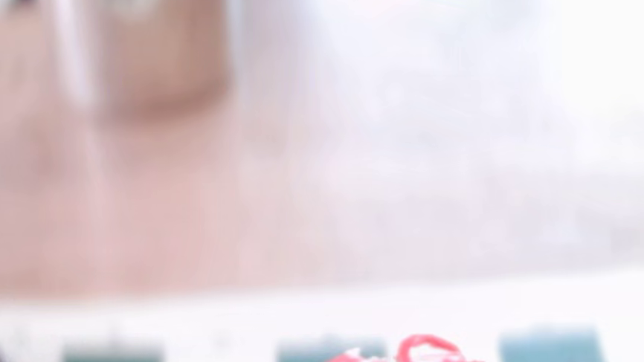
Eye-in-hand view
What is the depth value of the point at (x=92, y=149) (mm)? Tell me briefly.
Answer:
From the viewpoint of this photo, the point at (x=92, y=149) is 421 mm away.
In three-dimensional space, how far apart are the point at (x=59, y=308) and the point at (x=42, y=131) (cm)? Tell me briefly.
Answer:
The point at (x=59, y=308) and the point at (x=42, y=131) are 13.6 cm apart.
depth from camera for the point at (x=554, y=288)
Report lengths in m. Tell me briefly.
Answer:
Along the camera's viewing axis, the point at (x=554, y=288) is 0.330 m out.
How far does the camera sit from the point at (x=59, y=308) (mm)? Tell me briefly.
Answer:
In camera coordinates, the point at (x=59, y=308) has a depth of 329 mm.
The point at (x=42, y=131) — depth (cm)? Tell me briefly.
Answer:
The depth of the point at (x=42, y=131) is 43.7 cm.
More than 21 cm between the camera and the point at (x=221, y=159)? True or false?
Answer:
True
